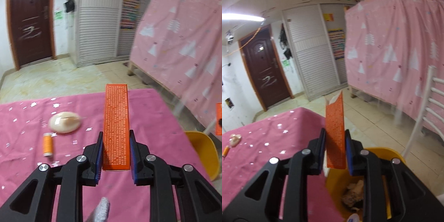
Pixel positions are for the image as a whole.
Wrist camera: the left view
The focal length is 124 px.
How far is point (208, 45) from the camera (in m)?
0.866
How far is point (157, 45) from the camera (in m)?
1.342
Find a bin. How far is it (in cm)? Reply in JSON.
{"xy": [204, 148], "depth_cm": 43.5}
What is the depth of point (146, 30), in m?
1.387
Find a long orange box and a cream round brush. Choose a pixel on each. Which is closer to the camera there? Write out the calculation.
Long orange box: at (116, 124), depth: about 11.3 cm
Cream round brush: at (65, 123), depth: about 26.6 cm
Compare the depths: 11.3 < 26.6
Closer: long orange box
